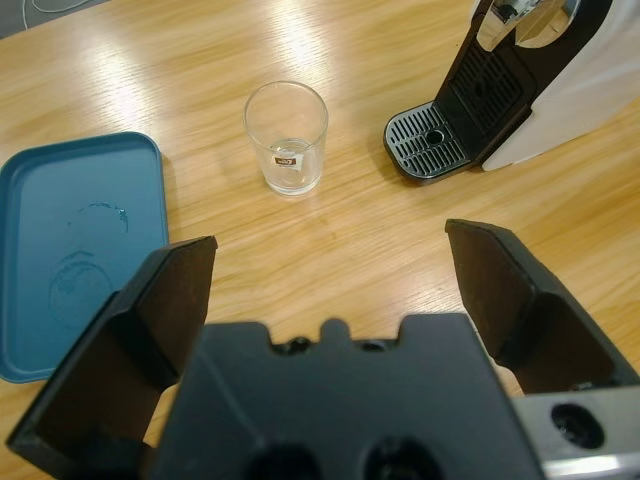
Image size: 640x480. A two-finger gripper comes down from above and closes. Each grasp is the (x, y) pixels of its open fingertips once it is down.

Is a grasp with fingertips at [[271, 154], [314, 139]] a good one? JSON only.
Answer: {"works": false, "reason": "too_narrow"}

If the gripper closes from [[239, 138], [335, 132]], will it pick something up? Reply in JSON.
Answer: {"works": true}

